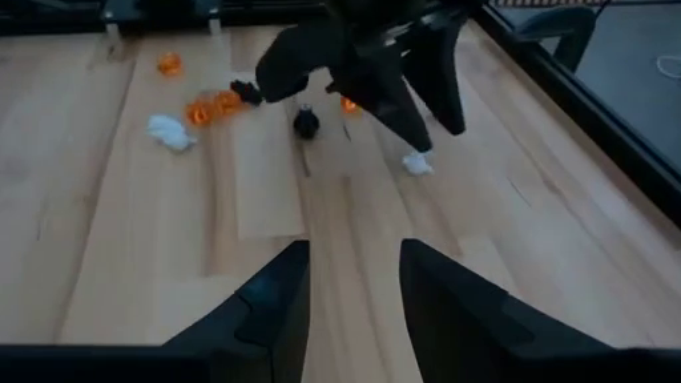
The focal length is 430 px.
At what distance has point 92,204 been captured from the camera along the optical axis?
27.5 cm

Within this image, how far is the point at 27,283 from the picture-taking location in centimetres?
23.1

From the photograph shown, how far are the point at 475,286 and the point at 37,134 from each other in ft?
1.184

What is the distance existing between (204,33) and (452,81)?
28.8cm

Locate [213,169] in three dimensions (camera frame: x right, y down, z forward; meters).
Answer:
(-0.093, -0.016, 0.309)

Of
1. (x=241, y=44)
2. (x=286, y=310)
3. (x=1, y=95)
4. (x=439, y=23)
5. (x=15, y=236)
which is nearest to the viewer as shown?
(x=286, y=310)

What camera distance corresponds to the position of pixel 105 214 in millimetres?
270

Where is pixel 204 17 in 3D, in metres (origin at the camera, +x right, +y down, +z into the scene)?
(-0.146, -0.186, 0.448)

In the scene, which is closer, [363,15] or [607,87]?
[363,15]

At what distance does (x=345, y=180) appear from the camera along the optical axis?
312 millimetres

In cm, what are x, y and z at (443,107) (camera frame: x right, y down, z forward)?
(7.2, -6.0, 31.0)

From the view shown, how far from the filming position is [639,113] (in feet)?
6.330

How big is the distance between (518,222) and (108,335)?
0.843 ft

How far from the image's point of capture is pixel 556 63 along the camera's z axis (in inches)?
16.69

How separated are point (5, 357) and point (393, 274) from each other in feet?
0.769

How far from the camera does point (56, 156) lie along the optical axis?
0.305 meters

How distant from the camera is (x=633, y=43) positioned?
7.935 feet

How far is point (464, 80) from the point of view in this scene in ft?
1.393

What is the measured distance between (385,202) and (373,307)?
0.269ft

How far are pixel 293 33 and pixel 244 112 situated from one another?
12.8 cm

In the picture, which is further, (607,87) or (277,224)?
(607,87)

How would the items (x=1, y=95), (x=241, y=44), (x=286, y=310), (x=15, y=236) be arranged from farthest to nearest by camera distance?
(x=241, y=44) > (x=1, y=95) > (x=15, y=236) > (x=286, y=310)

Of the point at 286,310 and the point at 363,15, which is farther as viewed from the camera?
the point at 363,15
